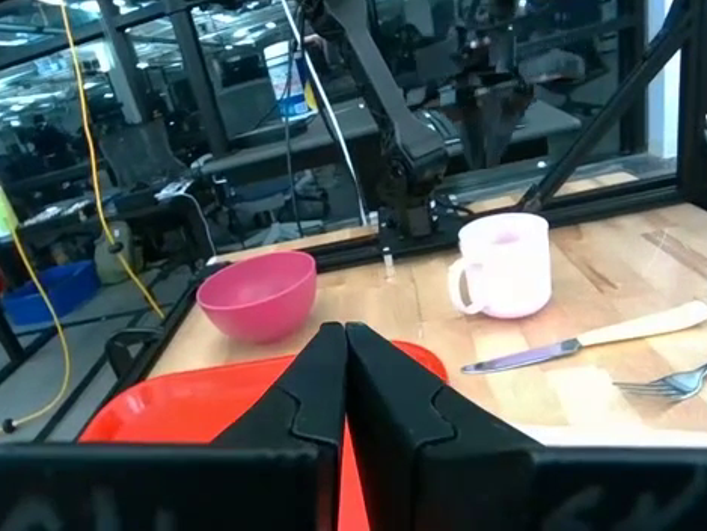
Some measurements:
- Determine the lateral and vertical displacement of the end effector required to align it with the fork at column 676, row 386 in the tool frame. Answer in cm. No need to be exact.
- It's 27 centimetres right and 16 centimetres down in the gripper's frame.
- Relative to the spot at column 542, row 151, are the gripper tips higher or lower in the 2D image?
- The gripper tips are lower in the 2D image.
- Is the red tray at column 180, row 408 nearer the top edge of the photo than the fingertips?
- No.
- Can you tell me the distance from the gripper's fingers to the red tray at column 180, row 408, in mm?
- It measures 441 millimetres.
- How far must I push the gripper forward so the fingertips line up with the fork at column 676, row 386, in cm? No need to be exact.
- 22 centimetres more.
